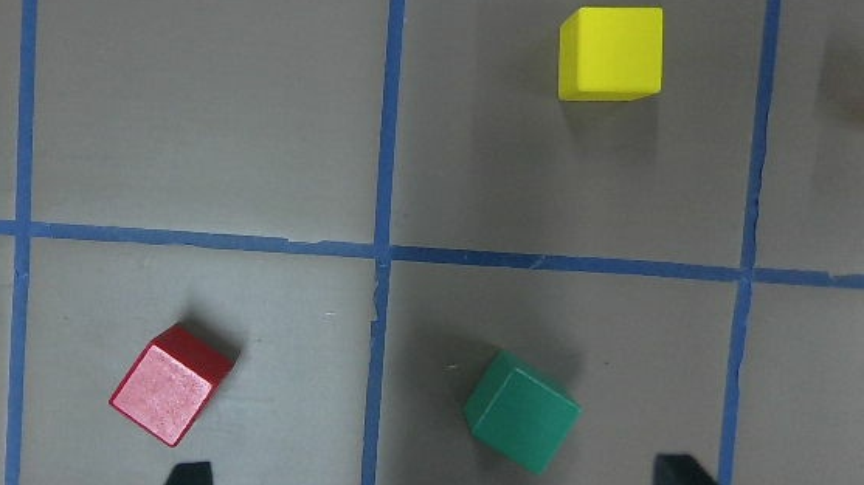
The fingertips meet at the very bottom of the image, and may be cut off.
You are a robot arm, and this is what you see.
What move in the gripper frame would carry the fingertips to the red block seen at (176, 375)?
0.131 m left, 0.068 m down and 0.262 m forward
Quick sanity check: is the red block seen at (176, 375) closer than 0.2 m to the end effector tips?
Nope
